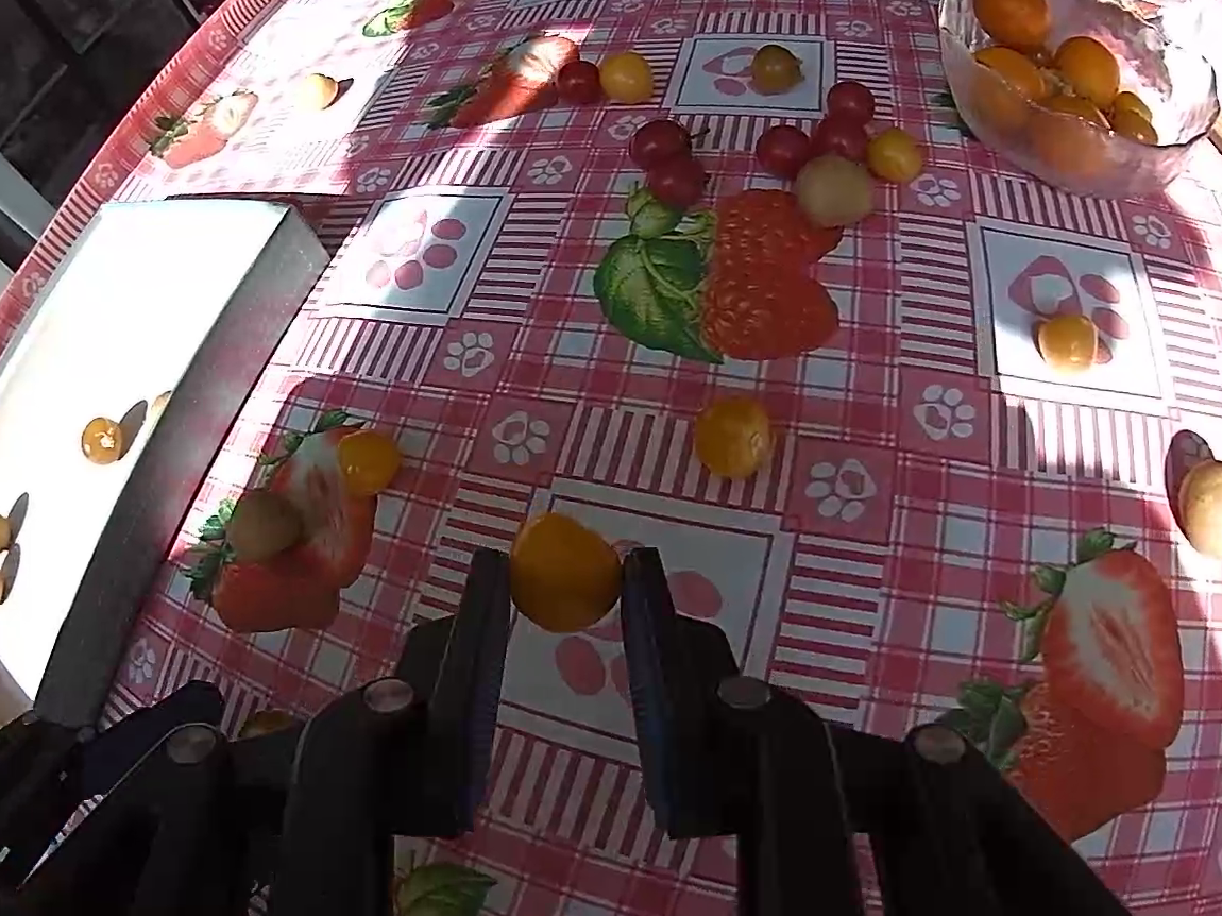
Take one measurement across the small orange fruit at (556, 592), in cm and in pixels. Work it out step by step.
Actual size ≈ 2.2 cm
Edges: (540, 629), (586, 526)
Size in the image = sqrt((586 - 540)^2 + (629 - 526)^2) = 113 px
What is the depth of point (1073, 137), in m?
0.150
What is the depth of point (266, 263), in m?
0.242
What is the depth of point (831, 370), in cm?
18.2
